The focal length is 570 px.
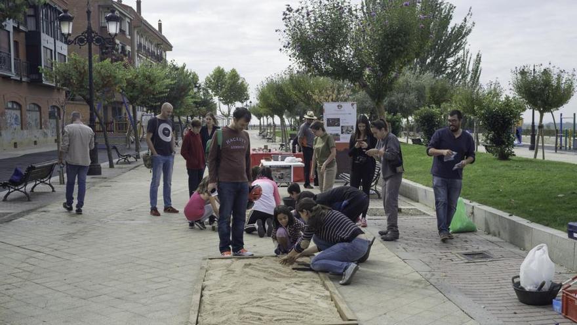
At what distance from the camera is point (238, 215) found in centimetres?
683

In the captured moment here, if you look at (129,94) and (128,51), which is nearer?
(129,94)

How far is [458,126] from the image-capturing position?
7.89 m

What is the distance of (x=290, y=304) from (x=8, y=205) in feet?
26.6

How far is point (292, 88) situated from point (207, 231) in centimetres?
3132

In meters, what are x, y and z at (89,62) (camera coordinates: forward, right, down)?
(18.06, -6.28, -3.14)

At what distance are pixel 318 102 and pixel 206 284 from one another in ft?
106

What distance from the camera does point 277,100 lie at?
145ft

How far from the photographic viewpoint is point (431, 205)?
11000 mm

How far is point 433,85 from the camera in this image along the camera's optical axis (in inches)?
1620

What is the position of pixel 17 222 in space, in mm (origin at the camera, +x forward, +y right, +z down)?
(9383, -4442, 978)

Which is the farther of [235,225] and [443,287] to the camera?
[235,225]

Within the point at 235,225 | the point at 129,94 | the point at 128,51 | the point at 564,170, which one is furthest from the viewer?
the point at 128,51

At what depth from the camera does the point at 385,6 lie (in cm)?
1535

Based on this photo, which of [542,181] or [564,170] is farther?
[564,170]

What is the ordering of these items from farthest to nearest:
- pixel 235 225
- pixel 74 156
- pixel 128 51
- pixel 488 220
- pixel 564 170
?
1. pixel 128 51
2. pixel 564 170
3. pixel 74 156
4. pixel 488 220
5. pixel 235 225

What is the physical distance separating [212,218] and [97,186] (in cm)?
672

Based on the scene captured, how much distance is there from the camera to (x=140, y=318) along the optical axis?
4766 millimetres

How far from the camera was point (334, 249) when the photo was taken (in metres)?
6.07

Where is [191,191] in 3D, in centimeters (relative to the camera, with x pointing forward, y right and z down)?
(1016, -172, 51)

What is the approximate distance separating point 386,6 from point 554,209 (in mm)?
8831

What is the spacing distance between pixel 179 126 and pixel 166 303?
1784 inches

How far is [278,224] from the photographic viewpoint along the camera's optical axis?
23.2ft
